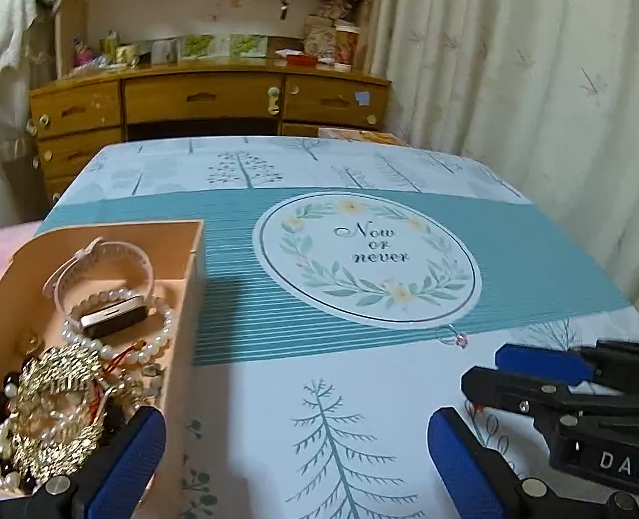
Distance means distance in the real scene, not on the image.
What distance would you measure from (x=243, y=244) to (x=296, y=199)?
101 mm

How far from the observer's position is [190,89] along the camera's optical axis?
0.964 meters

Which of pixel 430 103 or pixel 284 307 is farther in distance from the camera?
pixel 430 103

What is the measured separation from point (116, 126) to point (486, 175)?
1033 millimetres

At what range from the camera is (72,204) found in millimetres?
324

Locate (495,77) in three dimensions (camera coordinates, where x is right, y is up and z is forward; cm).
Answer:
(38.8, 41.4, 65.2)

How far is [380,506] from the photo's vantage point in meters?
0.135

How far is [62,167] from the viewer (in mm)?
967

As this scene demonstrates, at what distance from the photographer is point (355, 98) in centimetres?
109.3

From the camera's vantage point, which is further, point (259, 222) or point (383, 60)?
point (383, 60)

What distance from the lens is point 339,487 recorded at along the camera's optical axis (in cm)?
14.2

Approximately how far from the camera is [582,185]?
0.487 m

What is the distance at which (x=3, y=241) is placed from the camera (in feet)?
1.490

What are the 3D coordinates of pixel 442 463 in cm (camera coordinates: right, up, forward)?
(3.9, -6.0, 9.2)

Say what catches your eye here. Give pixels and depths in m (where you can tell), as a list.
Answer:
- pale strap [149,275]: 0.202 m
- peach-coloured open tray [2,328]: 0.151 m
- pearl strand [166,333]

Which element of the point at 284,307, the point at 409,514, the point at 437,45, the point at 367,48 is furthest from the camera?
the point at 367,48

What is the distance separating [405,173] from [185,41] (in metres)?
1.342

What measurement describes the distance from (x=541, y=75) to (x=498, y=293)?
21.53 inches
